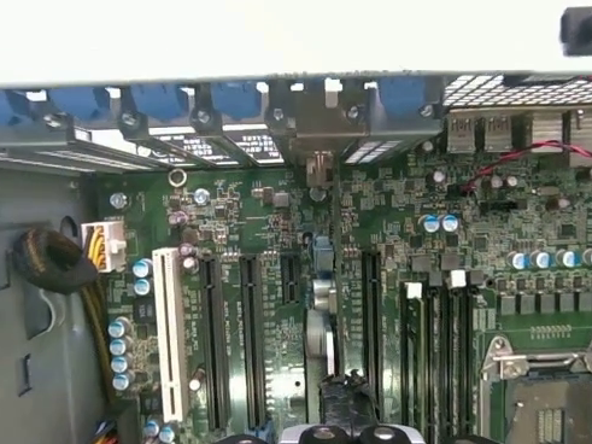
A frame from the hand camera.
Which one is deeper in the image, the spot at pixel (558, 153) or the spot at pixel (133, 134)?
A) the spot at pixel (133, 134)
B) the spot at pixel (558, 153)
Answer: B) the spot at pixel (558, 153)
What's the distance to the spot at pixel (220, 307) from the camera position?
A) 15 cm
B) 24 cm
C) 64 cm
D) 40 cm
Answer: B) 24 cm
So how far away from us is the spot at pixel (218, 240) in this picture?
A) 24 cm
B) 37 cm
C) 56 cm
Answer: A) 24 cm
